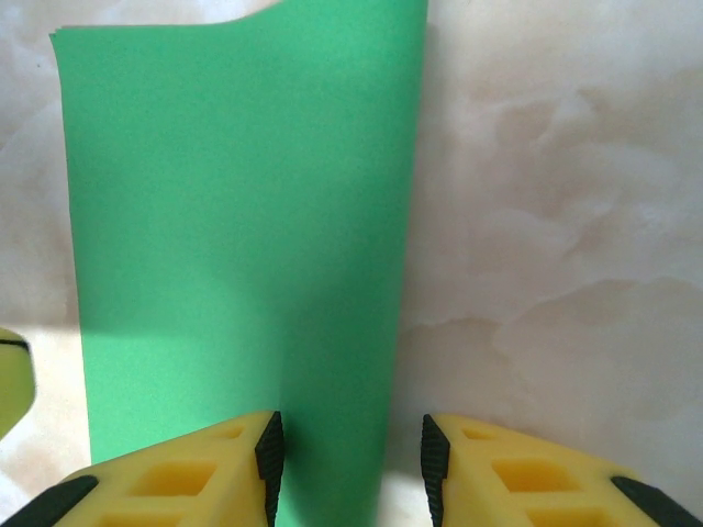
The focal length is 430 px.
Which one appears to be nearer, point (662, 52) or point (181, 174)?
point (662, 52)

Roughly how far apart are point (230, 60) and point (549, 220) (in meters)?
0.070

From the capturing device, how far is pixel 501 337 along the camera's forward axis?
0.276 ft

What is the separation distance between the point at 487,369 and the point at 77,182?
4.25 inches

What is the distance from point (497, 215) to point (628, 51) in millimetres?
33

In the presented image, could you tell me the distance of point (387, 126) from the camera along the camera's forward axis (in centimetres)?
8.1

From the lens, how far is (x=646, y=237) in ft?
0.241

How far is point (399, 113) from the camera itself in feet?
0.263

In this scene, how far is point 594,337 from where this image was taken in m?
0.079

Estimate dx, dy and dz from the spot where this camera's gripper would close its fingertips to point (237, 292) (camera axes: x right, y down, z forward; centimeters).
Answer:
(-2.6, -3.0, 0.5)

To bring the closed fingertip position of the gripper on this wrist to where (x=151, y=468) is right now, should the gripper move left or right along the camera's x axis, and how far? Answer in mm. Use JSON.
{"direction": "left", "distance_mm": 33}

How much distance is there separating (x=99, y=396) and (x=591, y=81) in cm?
14.0

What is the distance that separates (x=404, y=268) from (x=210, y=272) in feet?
0.148

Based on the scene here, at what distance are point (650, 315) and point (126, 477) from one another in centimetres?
9.0

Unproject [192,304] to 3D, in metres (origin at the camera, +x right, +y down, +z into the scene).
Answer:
(-0.038, 0.009, 0.103)

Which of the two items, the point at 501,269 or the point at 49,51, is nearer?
the point at 501,269

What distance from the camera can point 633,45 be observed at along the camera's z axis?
6.9 centimetres

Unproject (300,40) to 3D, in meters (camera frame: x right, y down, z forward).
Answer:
(-0.010, -0.044, 0.082)

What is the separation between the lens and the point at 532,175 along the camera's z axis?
0.253 ft

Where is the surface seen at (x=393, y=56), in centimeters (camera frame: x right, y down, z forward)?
(0.8, -3.8, 7.8)

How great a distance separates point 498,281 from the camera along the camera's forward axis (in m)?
0.082

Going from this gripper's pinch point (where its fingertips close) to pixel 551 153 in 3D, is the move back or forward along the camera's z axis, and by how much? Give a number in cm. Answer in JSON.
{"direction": "back", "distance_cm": 1.8}

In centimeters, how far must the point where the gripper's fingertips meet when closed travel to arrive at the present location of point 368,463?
1.0

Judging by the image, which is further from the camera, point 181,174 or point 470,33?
point 181,174

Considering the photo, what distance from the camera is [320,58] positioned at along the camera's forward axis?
0.082 m
